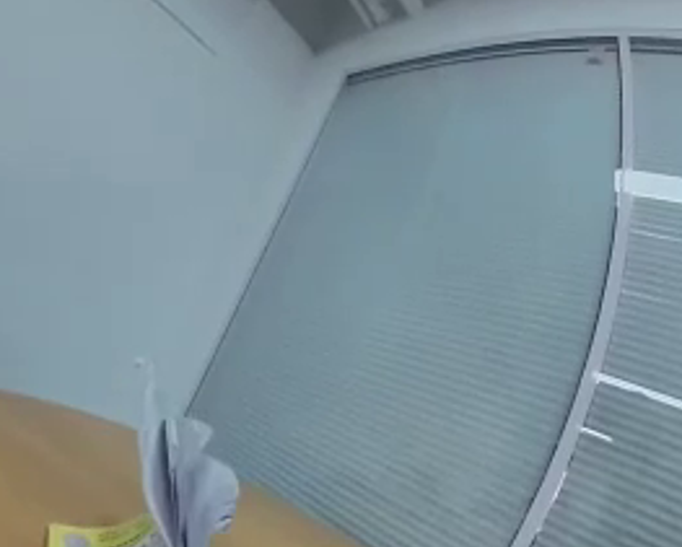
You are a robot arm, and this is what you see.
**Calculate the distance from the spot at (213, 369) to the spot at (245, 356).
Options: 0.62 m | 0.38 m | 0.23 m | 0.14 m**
0.14 m

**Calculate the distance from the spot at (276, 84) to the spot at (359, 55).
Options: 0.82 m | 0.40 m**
0.40 m

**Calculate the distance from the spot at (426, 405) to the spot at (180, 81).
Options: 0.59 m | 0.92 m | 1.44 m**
1.44 m

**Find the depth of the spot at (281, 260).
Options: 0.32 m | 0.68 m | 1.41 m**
1.41 m

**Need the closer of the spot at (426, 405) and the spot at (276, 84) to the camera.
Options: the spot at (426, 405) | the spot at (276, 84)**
the spot at (426, 405)

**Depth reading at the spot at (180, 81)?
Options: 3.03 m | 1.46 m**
1.46 m

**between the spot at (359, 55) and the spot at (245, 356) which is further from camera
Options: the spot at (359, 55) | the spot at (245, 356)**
the spot at (359, 55)

